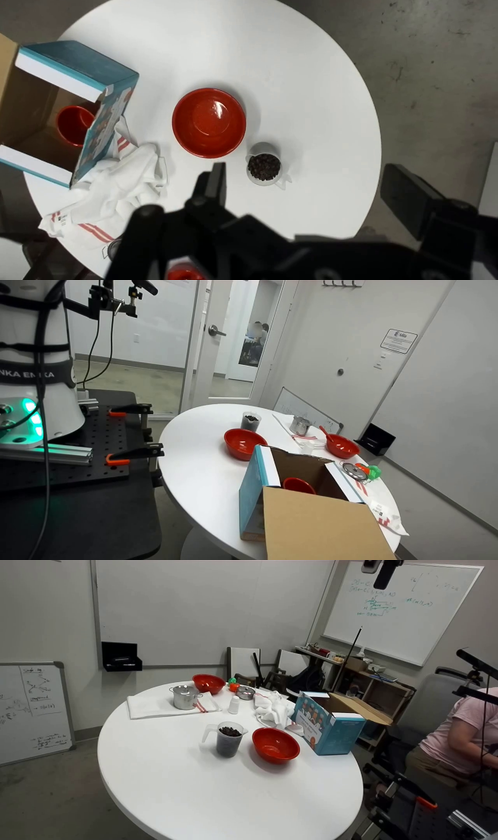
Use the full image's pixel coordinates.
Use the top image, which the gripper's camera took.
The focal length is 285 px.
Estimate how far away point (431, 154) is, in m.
1.573
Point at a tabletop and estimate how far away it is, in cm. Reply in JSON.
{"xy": [323, 116], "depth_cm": 68.5}
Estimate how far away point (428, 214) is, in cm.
12.3
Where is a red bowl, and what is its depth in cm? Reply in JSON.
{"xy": [208, 123], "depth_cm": 68.2}
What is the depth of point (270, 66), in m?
0.638
